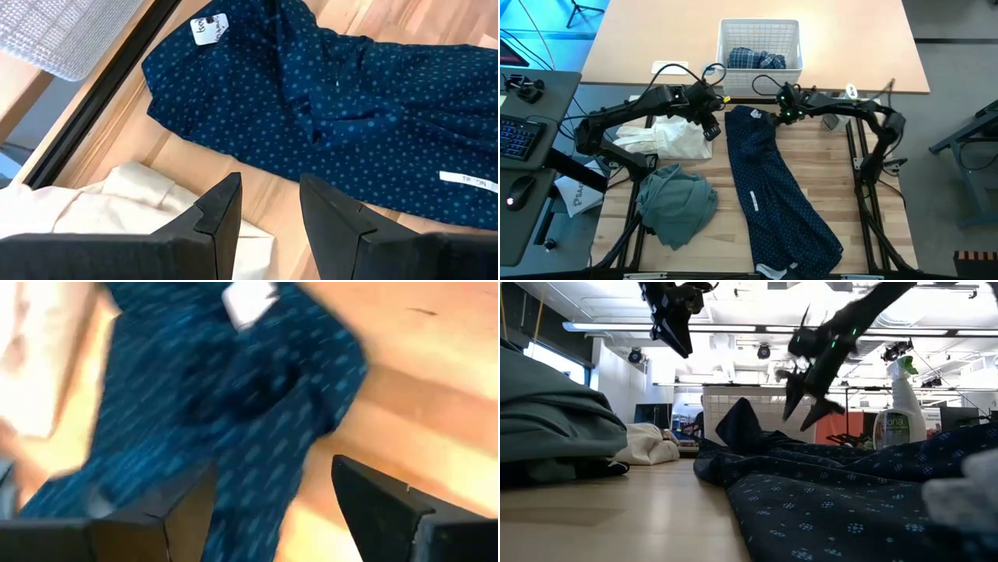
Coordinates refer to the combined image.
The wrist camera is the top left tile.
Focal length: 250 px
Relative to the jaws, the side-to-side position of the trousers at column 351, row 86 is 12.1 cm right.
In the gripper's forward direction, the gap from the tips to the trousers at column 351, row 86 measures 23.9 cm.
